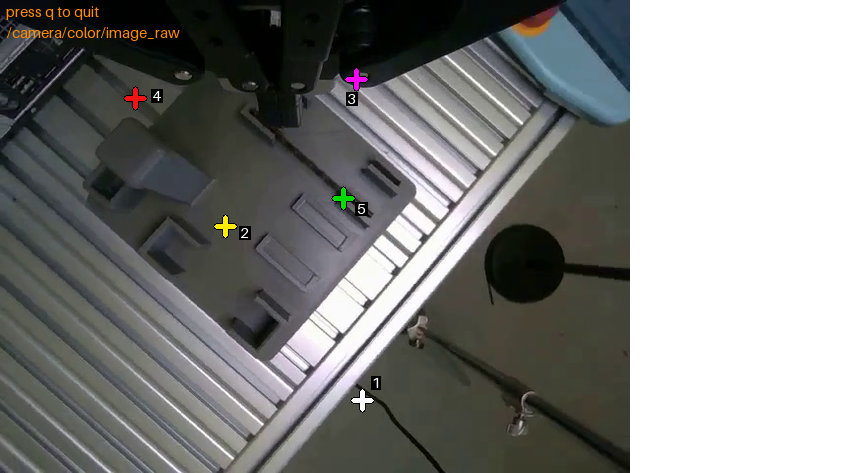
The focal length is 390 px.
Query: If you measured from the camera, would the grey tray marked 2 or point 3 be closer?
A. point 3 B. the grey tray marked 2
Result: A.
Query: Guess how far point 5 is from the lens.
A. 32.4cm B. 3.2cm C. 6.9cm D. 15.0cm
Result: A.
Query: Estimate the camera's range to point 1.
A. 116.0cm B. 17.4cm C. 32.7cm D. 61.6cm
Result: A.
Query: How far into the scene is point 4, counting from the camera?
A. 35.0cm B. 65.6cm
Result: A.
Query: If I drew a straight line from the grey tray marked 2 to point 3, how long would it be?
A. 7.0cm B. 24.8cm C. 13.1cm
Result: B.
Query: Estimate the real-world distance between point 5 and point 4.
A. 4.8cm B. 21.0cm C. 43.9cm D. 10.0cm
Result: B.
